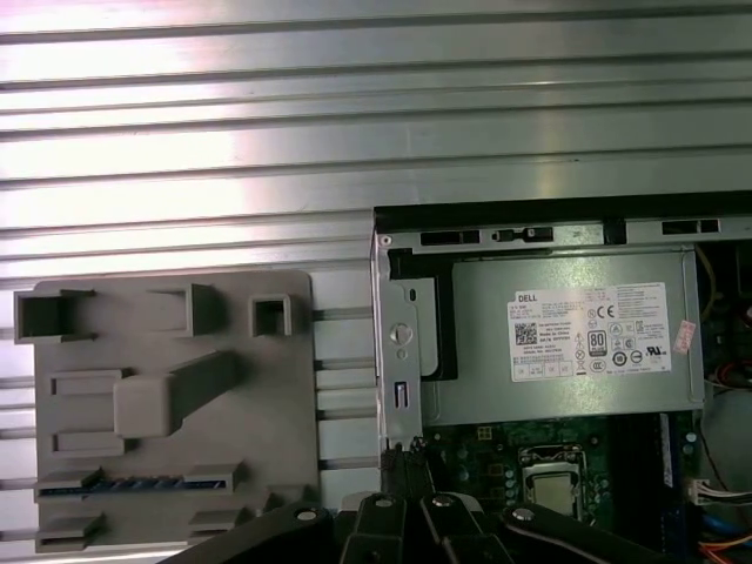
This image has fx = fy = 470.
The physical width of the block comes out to 22 cm.
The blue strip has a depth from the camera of 35 cm.
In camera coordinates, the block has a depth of 37 cm.
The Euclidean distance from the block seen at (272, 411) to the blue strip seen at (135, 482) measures 11 cm.
